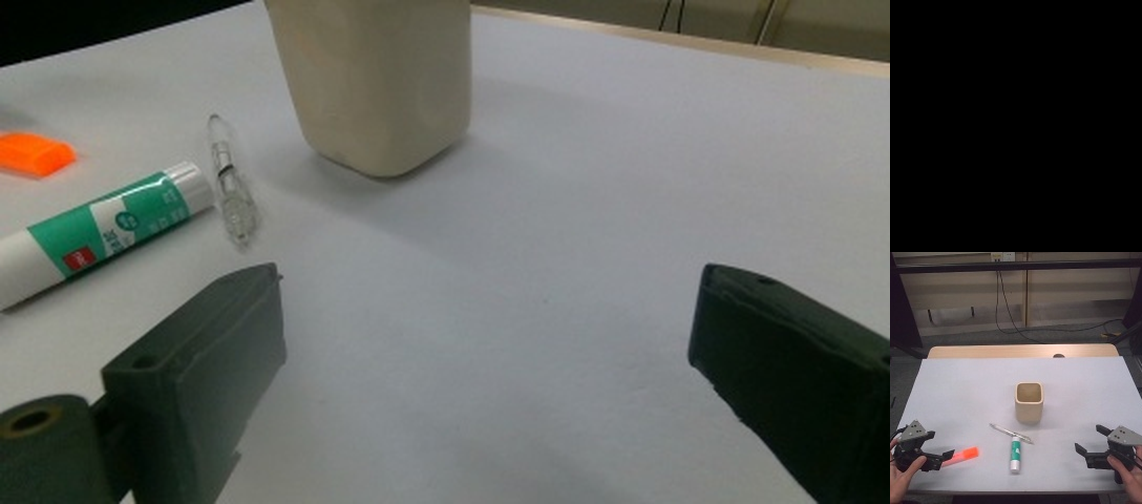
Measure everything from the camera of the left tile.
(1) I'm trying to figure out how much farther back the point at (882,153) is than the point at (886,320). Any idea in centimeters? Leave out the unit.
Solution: 7.8
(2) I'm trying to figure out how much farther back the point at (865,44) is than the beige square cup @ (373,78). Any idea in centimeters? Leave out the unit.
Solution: 90.8
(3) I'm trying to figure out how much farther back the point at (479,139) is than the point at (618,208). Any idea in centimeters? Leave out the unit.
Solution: 5.6
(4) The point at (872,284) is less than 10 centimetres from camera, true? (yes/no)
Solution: no
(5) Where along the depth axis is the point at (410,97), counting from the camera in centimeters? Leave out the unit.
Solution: 21.5
